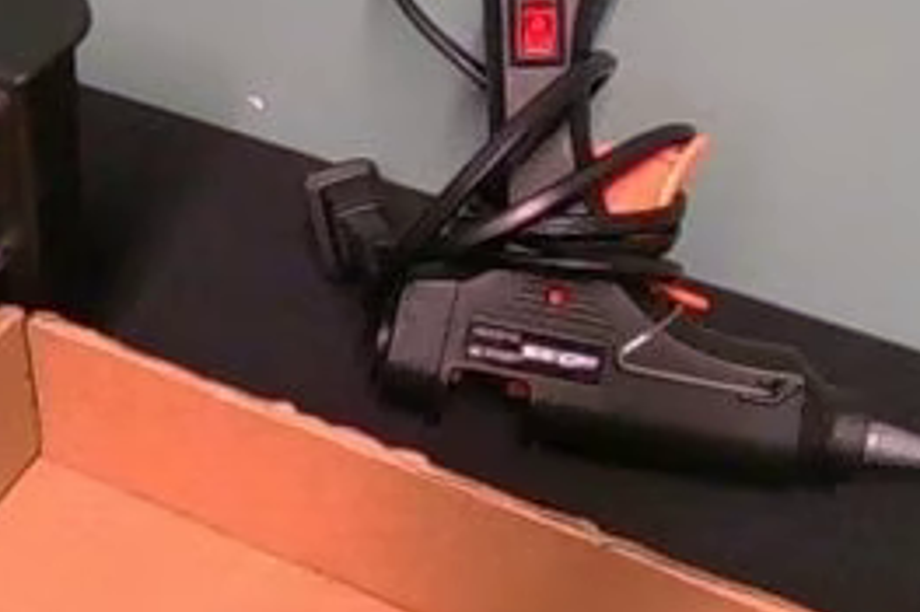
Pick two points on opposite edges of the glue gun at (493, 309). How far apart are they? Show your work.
Actual span: about 7.8 cm
Edges: (383, 386), (693, 170)
Span in the image = sqrt((693 - 383)^2 + (386 - 170)^2) = 378 px
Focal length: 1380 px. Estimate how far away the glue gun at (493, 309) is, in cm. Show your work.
Distance = focal length * actual span / span in the image = 1380 * 7.8 / 378 = 28.5 cm
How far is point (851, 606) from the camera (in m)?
0.269
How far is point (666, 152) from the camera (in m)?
0.280
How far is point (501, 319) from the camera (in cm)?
28.0
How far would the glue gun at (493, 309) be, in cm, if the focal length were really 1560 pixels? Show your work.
Distance = focal length * actual span / span in the image = 1560 * 7.8 / 378 = 32.2 cm
